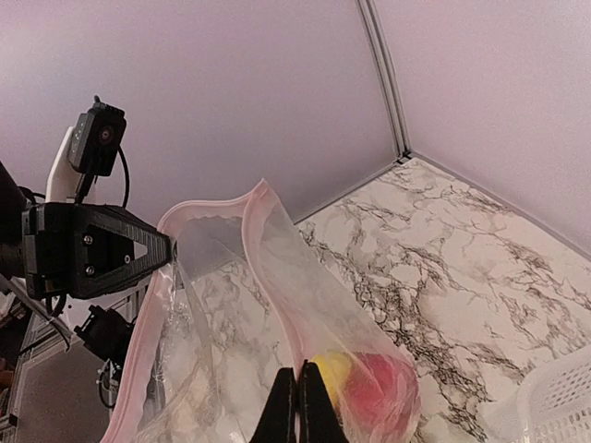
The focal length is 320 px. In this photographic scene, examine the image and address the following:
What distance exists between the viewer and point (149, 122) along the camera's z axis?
562 mm

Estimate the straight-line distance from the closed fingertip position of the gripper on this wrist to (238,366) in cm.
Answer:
40.8

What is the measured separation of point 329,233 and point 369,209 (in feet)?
0.327

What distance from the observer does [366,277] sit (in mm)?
517

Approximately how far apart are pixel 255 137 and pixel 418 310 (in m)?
0.462

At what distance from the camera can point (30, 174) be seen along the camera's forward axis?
502 millimetres

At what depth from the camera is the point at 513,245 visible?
0.435m

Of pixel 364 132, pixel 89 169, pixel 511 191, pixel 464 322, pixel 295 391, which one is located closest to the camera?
pixel 295 391

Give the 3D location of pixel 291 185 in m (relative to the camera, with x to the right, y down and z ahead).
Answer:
(0.008, -0.078, 0.731)

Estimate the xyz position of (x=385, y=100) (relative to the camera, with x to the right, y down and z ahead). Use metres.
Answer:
(0.240, -0.292, 0.720)

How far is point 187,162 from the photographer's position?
0.626 metres

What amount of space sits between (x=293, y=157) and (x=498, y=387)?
0.591m

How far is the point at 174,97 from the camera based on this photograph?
1.839 feet

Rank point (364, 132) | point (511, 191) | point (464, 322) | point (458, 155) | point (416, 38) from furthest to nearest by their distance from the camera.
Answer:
point (364, 132) > point (458, 155) > point (416, 38) > point (511, 191) > point (464, 322)

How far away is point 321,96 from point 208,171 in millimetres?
297

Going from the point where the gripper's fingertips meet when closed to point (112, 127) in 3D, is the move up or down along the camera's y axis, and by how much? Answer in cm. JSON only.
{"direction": "up", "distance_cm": 12.1}

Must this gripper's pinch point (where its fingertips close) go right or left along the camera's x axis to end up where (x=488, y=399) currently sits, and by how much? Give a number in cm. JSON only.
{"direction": "right", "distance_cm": 24.4}

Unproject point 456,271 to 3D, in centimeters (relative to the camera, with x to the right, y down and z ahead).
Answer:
(26.7, 8.3, 45.1)

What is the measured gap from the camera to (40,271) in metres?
0.165

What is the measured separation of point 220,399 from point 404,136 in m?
0.712

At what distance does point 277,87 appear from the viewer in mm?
625

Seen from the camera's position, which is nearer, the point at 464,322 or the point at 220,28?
the point at 464,322

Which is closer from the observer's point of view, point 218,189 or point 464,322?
point 464,322

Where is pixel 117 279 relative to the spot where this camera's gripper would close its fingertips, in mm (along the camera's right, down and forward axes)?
(-112, -13, 91)

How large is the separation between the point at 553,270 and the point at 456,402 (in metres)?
0.256

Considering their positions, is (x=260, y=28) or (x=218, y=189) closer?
(x=260, y=28)

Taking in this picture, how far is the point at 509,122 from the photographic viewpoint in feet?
1.422
